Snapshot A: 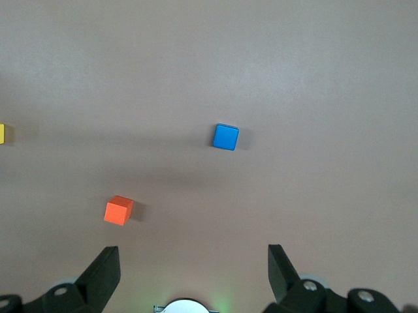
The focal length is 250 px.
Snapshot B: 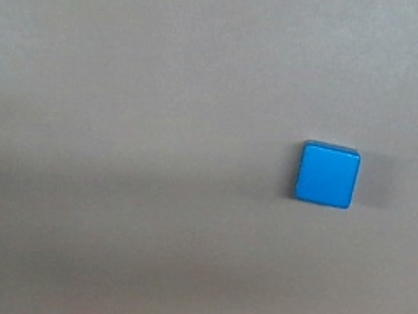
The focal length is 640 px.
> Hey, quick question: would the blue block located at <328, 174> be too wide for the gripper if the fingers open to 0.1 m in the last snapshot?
No.
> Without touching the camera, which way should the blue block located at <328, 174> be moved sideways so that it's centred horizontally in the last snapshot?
Left.
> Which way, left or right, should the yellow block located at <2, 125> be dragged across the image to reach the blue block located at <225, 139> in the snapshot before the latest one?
Right.
